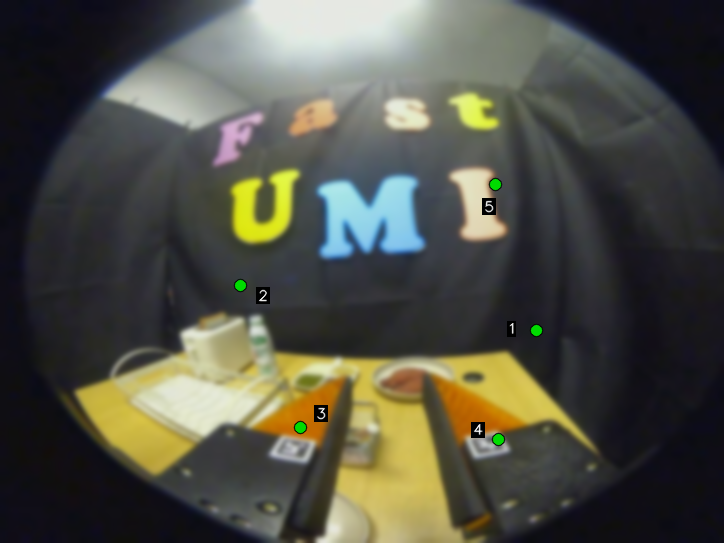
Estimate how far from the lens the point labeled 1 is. Roughly 27.4 inches.
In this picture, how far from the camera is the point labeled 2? Estimated at 35.0 inches.
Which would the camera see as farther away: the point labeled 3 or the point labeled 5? The point labeled 5.
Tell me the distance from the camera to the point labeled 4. Its depth is about 2.2 inches.
